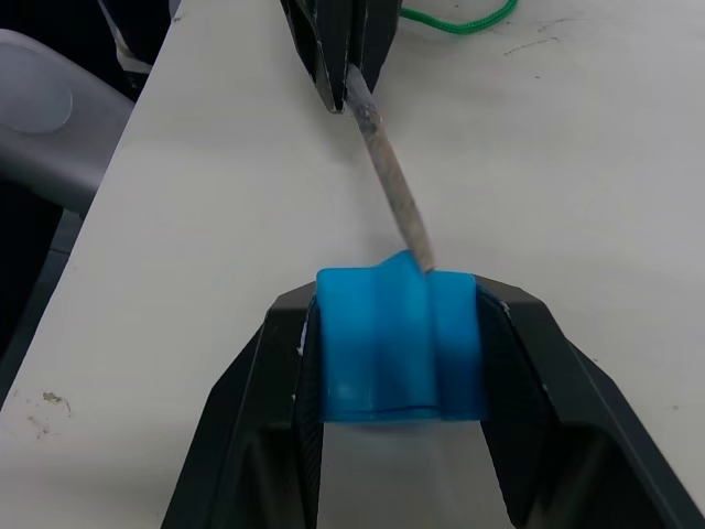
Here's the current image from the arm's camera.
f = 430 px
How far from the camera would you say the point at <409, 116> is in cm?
12.5

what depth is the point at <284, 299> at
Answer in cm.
8.3

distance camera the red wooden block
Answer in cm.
Not in this picture

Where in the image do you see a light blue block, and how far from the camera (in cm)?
<399, 341>, 7.6 cm

